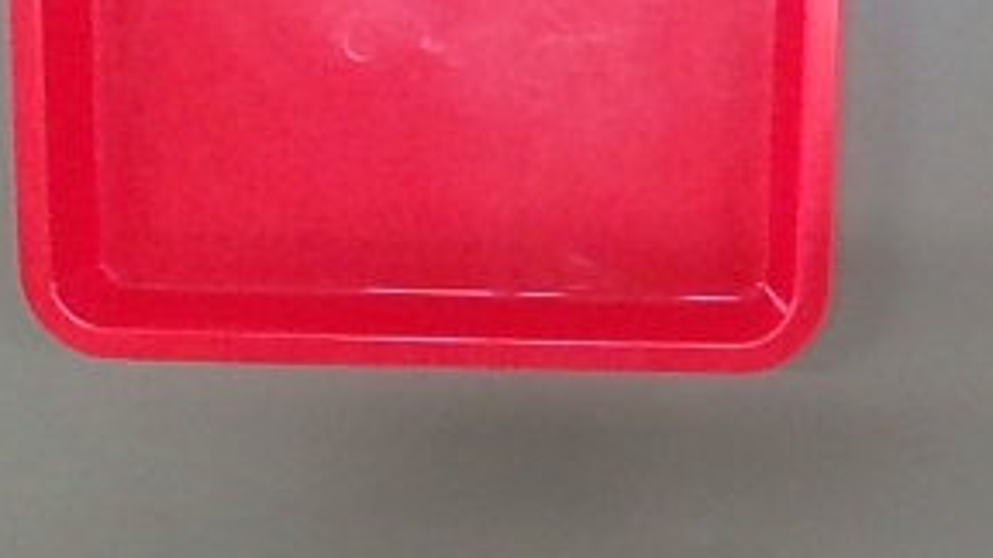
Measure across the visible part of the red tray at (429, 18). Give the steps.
True size ≈ 33.7 cm
Edges: (11, 29), (835, 43)
Size in the image = √((835 - 11)² + (43 - 29)²) = 824 px
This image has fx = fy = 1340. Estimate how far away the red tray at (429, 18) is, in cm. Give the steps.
Depth = focal length · true size / size in the image = 1340 · 33.7 / 824 = 54.8 cm
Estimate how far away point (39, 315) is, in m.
0.57
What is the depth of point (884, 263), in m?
0.59
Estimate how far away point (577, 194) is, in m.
0.58
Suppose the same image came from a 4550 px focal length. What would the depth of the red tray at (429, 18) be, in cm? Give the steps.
Depth = focal length · true size / size in the image = 4550 · 33.7 / 824 = 186.1 cm
